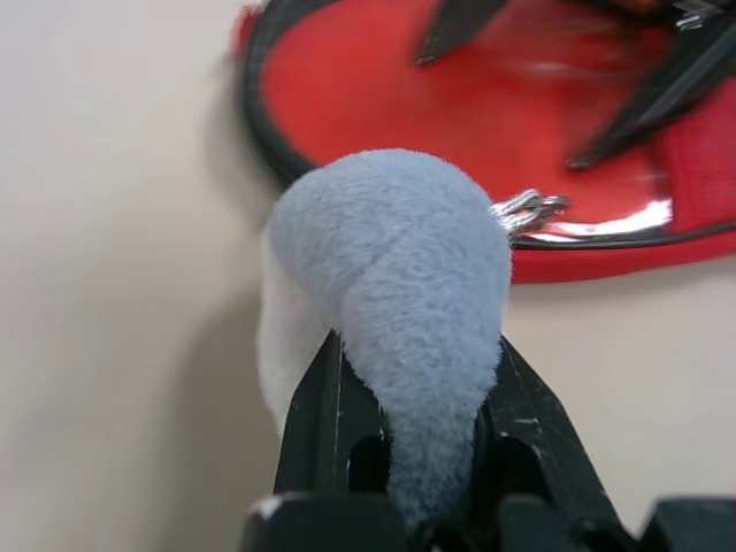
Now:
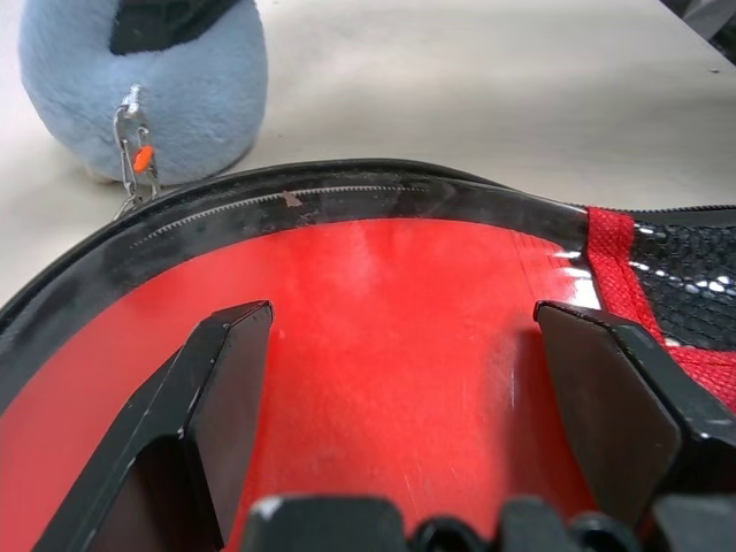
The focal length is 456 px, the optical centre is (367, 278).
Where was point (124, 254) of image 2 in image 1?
out of view
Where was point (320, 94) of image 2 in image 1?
out of view
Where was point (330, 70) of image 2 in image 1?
out of view
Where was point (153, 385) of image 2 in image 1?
on the gripper
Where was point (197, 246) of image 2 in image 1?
out of view
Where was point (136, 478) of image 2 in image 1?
on the gripper
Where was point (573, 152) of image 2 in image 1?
out of view
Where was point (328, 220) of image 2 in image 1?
out of view
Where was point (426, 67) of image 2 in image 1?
out of view
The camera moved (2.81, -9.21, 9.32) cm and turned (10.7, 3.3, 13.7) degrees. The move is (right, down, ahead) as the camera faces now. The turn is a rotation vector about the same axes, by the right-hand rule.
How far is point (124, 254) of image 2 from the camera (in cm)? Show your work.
Same point in image 1: out of view, so can't triangulate
Depth by eye ≈ 12.1 cm
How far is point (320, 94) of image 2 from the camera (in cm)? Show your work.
Same point in image 1: out of view, so can't triangulate
Depth by eye ≈ 21.3 cm
